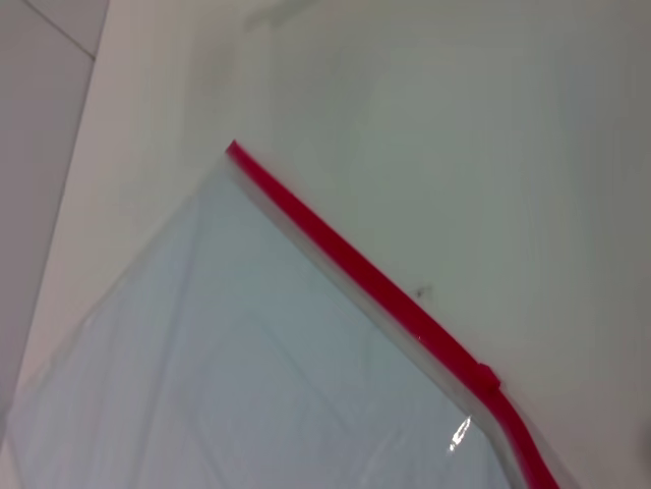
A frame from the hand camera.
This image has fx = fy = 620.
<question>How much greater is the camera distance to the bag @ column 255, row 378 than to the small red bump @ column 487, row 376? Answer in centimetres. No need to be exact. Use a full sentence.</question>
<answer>The difference in camera distance, the bag @ column 255, row 378 minus the small red bump @ column 487, row 376, is 7 cm.</answer>
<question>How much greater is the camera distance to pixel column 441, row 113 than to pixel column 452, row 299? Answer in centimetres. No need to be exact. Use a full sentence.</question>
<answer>The difference in camera distance, pixel column 441, row 113 minus pixel column 452, row 299, is 5 cm.</answer>
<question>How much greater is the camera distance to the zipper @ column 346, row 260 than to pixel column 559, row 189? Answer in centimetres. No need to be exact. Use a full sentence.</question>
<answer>The difference in camera distance, the zipper @ column 346, row 260 minus pixel column 559, row 189, is 4 cm.</answer>
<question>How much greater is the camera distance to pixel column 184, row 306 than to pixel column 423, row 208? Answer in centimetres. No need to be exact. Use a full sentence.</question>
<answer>The difference in camera distance, pixel column 184, row 306 minus pixel column 423, row 208, is 6 cm.</answer>
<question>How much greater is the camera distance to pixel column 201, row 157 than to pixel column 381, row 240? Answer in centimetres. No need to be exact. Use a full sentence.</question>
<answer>The difference in camera distance, pixel column 201, row 157 minus pixel column 381, row 240, is 12 cm.</answer>
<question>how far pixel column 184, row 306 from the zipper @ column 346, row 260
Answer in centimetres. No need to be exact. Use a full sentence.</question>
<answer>The 3D distance between pixel column 184, row 306 and the zipper @ column 346, row 260 comes to 11 cm.</answer>
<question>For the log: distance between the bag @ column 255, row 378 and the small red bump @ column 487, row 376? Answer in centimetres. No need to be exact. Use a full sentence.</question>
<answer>A string stretched from the bag @ column 255, row 378 to the small red bump @ column 487, row 376 would measure 12 cm.</answer>
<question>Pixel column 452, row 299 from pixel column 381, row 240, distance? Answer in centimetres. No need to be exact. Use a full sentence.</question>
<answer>The estimated distance from pixel column 381, row 240 to pixel column 452, row 299 is 5 cm.</answer>
